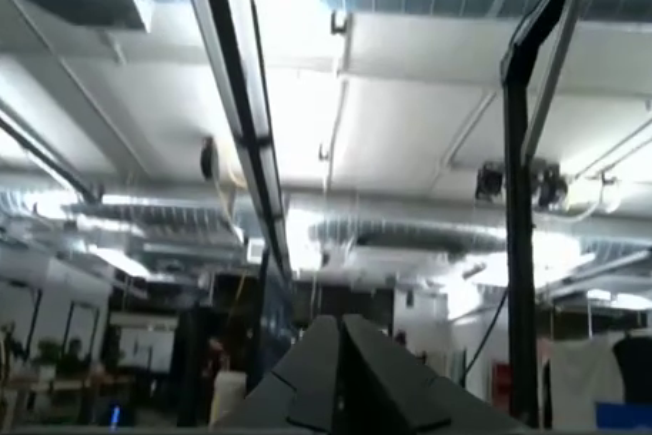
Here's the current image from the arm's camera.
left/right shift for the ceiling near <337, 372> (meters; use signs: + is left): +0.003
